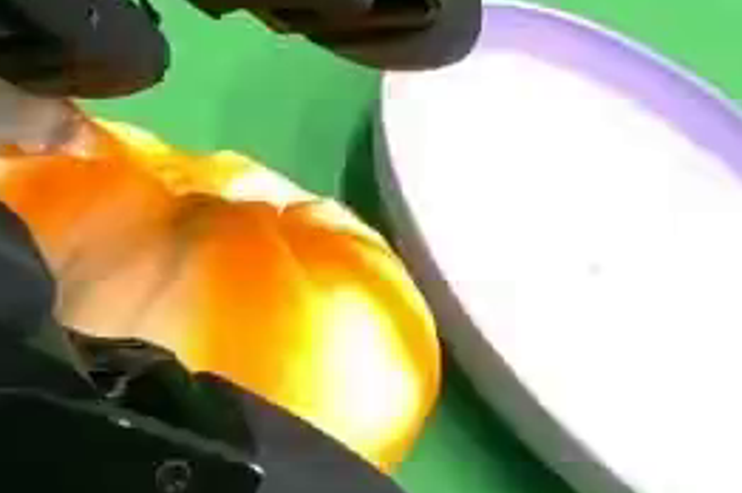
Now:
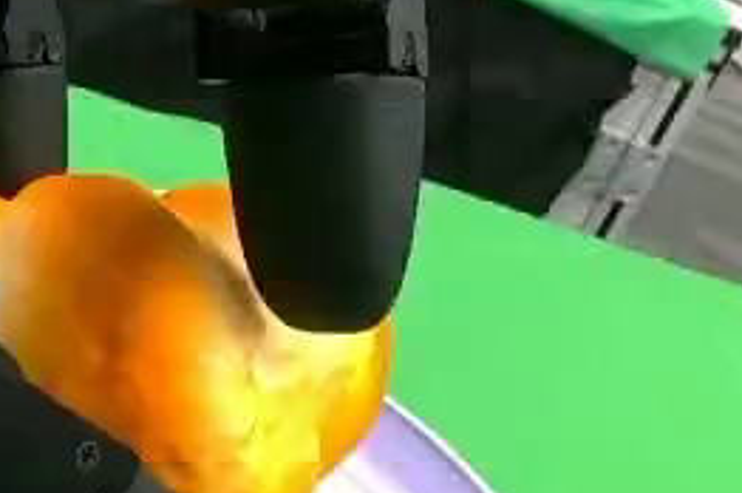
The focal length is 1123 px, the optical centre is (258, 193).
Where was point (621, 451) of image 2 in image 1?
out of view
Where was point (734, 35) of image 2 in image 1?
out of view
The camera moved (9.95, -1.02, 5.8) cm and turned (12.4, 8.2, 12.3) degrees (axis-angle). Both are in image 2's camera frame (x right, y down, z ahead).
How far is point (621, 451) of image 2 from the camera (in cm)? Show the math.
Match in image 1: out of view, so can't triangulate
Depth ≈ 38.8 cm
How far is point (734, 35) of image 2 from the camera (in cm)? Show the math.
Match in image 1: out of view, so can't triangulate
Depth ≈ 101.2 cm
